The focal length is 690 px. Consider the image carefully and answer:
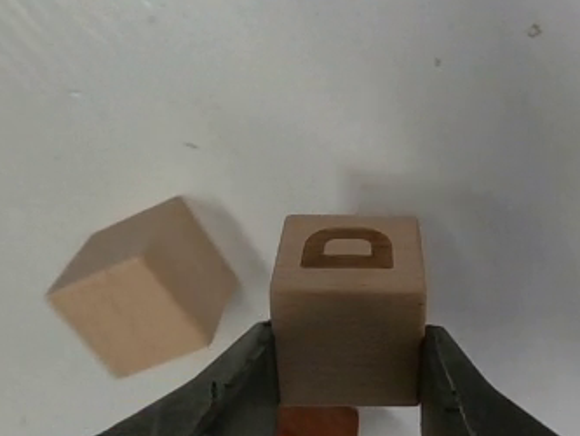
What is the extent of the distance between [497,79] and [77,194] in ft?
0.369

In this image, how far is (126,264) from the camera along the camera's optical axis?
6.39 inches

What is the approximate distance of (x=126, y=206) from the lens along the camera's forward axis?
19.0 cm

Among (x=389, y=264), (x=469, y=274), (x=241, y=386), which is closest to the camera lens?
(x=241, y=386)

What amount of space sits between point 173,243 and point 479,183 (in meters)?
0.078

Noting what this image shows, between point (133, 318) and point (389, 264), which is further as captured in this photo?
point (133, 318)

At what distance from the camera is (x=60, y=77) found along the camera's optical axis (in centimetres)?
17.4

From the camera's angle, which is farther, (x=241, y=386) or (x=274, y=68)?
(x=274, y=68)

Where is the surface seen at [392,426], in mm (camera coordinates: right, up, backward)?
(34, -68, -218)

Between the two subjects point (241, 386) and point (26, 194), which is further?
point (26, 194)

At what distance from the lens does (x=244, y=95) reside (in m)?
0.169

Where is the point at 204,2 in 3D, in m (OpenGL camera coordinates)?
(-0.019, 0.048, -0.160)

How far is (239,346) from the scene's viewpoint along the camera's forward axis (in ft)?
0.426

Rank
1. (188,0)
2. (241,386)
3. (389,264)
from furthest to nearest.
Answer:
1. (188,0)
2. (389,264)
3. (241,386)

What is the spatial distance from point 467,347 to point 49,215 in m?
0.124

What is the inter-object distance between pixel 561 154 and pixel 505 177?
1.5 centimetres

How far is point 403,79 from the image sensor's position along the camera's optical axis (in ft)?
0.529

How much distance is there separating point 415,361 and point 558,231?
0.065 meters

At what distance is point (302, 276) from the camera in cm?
13.6

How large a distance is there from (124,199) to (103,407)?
3.18 inches

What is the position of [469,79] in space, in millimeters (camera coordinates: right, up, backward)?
(42, 32, -159)

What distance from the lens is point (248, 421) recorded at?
11.0 cm

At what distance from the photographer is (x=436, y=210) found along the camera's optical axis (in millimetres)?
177
